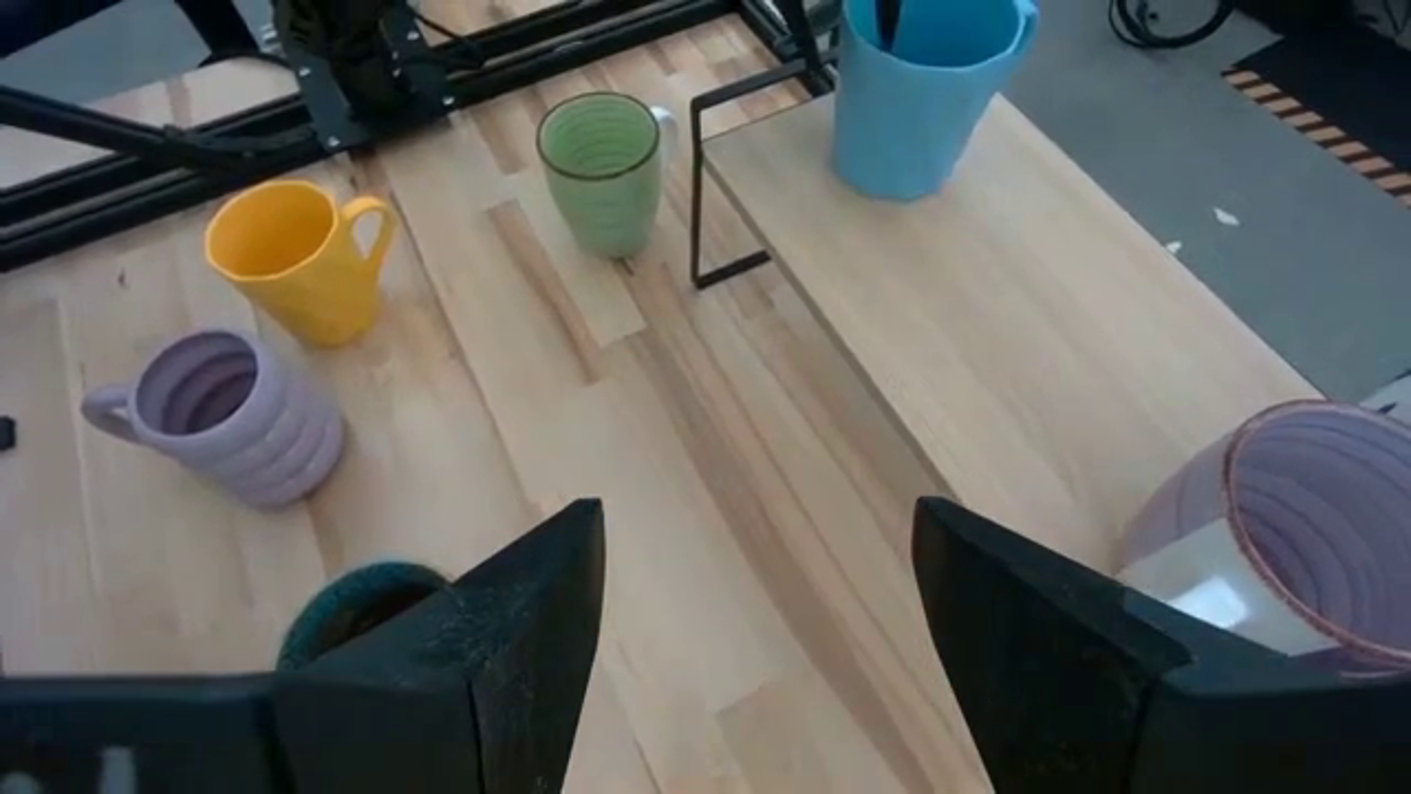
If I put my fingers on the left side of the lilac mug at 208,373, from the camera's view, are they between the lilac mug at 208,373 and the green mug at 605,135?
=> No
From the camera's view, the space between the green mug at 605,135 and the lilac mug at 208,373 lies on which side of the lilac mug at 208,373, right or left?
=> Right
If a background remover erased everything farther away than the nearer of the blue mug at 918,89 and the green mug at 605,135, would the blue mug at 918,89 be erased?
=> No
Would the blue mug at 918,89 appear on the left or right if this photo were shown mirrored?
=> Left
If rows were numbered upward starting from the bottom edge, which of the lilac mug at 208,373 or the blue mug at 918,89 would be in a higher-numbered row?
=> The blue mug
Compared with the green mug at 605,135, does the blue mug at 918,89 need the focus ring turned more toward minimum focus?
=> Yes
